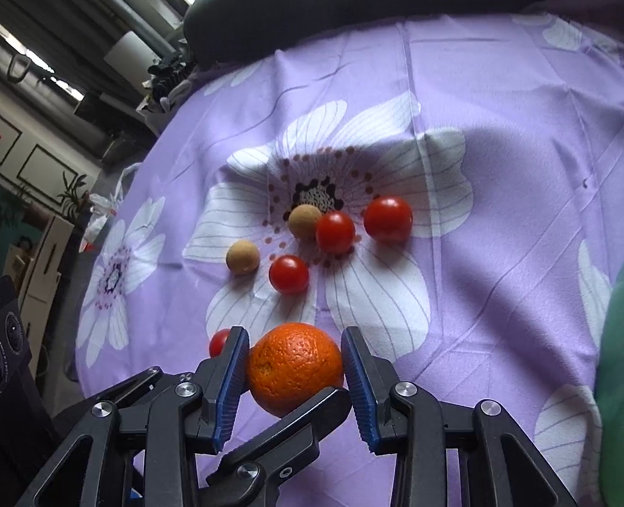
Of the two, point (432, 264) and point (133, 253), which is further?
point (133, 253)

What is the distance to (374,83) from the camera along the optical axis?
0.840 ft

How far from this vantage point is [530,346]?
0.337 ft

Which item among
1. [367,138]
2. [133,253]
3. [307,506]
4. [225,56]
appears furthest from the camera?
[225,56]

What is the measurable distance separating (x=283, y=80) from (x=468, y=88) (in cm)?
22.7

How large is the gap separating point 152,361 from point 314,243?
0.158 m

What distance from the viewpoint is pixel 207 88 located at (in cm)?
50.0

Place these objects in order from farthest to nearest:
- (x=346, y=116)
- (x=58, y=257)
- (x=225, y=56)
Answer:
(x=58, y=257) > (x=225, y=56) > (x=346, y=116)

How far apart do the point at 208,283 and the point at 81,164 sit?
7.835 ft

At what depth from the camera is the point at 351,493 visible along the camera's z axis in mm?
112

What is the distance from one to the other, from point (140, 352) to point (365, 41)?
0.455 metres

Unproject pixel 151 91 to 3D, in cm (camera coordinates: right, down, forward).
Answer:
(-38.4, -39.9, 55.4)

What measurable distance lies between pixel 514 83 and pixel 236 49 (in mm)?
522

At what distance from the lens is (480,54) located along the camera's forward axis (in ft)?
0.731

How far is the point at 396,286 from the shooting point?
169mm

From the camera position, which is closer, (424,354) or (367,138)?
(424,354)

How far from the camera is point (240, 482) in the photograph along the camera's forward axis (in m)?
0.060

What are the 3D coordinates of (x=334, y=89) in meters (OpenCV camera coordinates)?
(0.026, -0.179, 0.284)

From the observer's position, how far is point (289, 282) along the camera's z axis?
19.1 cm

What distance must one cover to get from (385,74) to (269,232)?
202 millimetres

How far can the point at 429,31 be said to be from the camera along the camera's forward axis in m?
0.278

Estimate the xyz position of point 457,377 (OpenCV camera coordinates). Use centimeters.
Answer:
(7.2, 5.9, 12.1)

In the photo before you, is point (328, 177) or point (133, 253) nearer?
point (328, 177)
